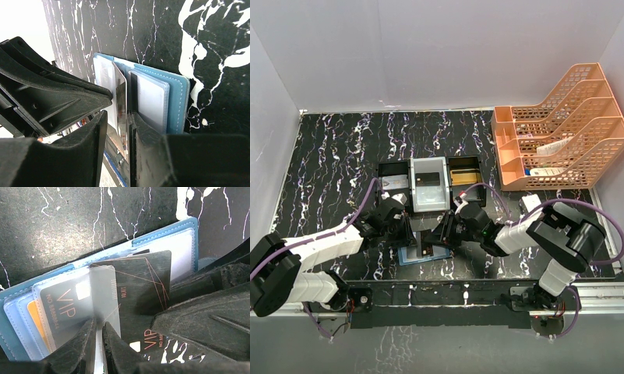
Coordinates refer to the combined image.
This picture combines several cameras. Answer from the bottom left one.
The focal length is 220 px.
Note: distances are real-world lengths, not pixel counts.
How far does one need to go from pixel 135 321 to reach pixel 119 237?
0.199 ft

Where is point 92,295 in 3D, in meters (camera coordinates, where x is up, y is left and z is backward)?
(-0.010, 0.021, -0.138)

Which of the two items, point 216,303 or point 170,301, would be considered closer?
point 216,303

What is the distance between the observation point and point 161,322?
14.1cm

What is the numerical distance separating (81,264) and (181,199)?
0.09m

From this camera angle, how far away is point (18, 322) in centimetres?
11.5

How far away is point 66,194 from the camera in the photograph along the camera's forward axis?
0.12 m

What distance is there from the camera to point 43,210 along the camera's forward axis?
0.369ft

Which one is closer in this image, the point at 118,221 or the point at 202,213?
the point at 118,221

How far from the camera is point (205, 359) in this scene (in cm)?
29.2

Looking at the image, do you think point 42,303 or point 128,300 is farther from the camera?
point 128,300

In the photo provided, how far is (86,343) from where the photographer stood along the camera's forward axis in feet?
0.32

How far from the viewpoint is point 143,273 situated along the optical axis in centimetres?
15.0

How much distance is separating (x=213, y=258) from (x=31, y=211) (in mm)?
165

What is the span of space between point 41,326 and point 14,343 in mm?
20

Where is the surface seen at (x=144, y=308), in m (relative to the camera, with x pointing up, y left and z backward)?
(-0.020, -0.014, -0.157)

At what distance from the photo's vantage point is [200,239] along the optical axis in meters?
0.19
